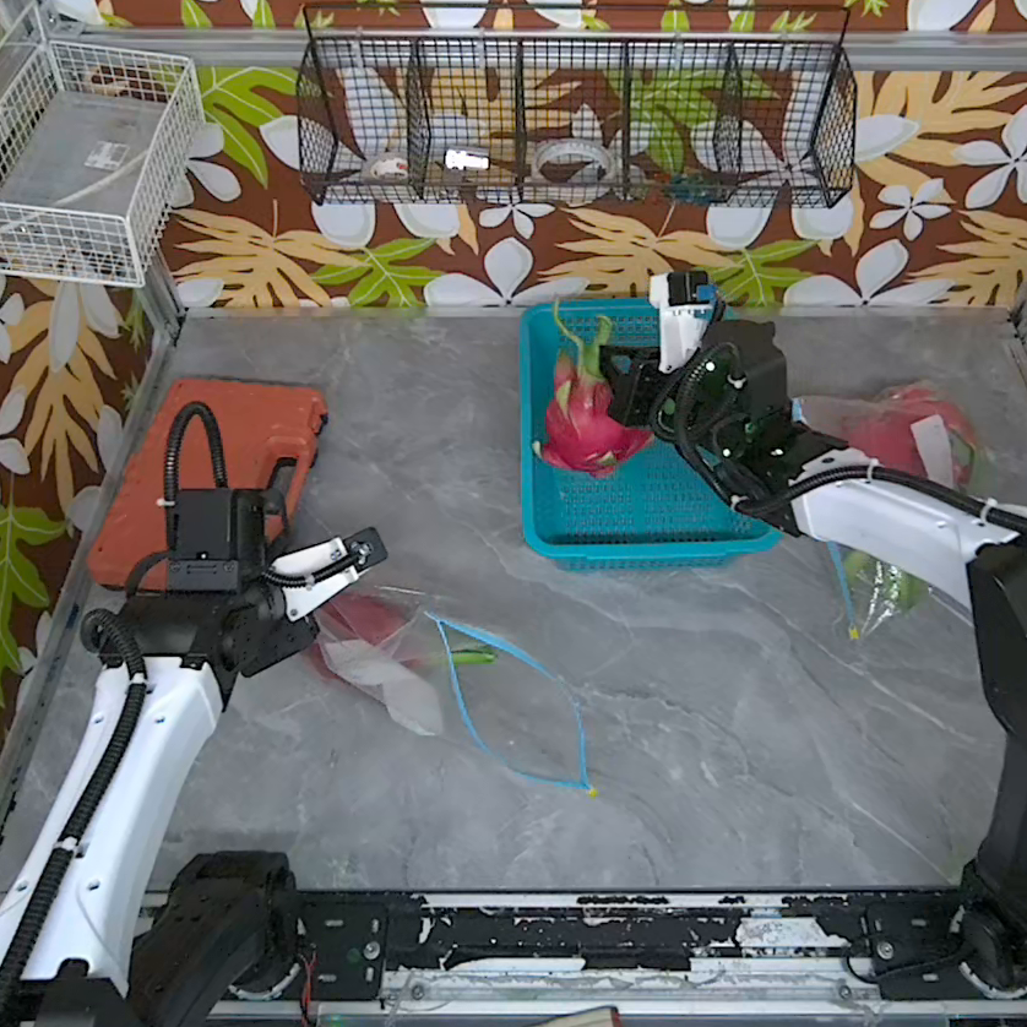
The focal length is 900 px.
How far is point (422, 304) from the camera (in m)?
1.267
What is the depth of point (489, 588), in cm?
97.7
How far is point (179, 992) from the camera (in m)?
0.533
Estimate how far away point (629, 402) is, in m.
0.804
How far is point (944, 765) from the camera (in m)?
0.859
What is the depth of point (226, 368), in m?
1.185
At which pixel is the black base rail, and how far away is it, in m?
(365, 943), 0.758 m
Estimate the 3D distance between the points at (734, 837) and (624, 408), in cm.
40.5
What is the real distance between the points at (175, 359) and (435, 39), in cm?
57.9
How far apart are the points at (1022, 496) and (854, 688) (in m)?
0.335
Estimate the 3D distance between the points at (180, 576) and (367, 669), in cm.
22.3
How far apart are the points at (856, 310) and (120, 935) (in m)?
1.114
